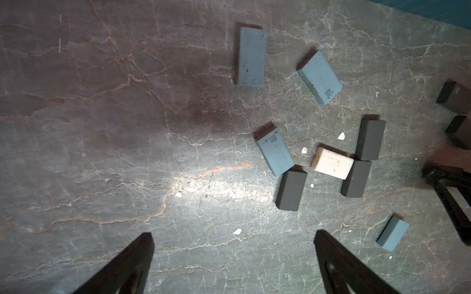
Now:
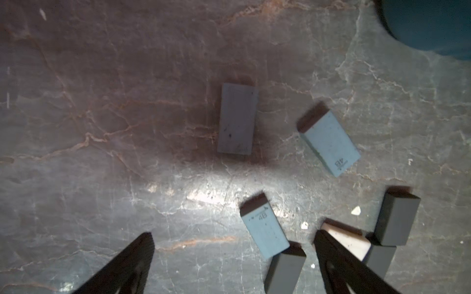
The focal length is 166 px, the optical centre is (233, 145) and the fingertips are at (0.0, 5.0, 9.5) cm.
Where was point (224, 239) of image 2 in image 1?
[243, 166]
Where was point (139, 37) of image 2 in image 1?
out of view
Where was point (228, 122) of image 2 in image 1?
[245, 60]
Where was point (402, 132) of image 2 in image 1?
[370, 70]
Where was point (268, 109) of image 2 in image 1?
[273, 52]
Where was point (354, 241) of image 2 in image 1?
[341, 158]
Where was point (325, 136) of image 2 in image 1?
[317, 71]
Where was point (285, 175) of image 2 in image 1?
[288, 107]
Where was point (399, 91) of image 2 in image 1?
[366, 38]
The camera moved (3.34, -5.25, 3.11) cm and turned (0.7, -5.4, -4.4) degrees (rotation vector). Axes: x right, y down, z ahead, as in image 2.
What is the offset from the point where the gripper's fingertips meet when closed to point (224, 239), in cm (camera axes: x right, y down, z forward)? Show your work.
Match in image 1: (243, 166)
Lens distortion: small
Corrected for the turn = (243, 166) rotated by (-0.7, 5.4, 4.4) degrees = (257, 170)
Shift in y = 170 - 239 = -69 px
Pixels from centre = 170 - 145 = 25 px
Depth = (focal length * move down - pixels from centre * move ahead) / shift = (166 * (-5.25) - 25 * 3.11) / (-69) = (-871.5 - 77.75) / (-69) = -949.25 / (-69) = 13.8 cm
Right of the camera ≈ -0.8 cm
Down from the camera ≈ 7.4 cm
From the fingertips = (right, down, depth) - fingertips = (-0.8, 7.4, 13.8) - (0.0, 5.0, 9.5) = (-0.8, 2.4, 4.3) cm
If I closed now, would that point be between the fingertips? no
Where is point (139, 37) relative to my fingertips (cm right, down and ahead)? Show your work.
Match in image 1: out of view, so can't triangulate
Depth ≈ 10.7 cm
Right of the camera ≈ -6.1 cm
Down from the camera ≈ -6.6 cm
From the fingertips = (right, down, depth) - fingertips = (-6.1, -6.6, 10.7) - (0.0, 5.0, 9.5) = (-6.1, -11.6, 1.2) cm
If I closed now, would that point be between the fingertips? no
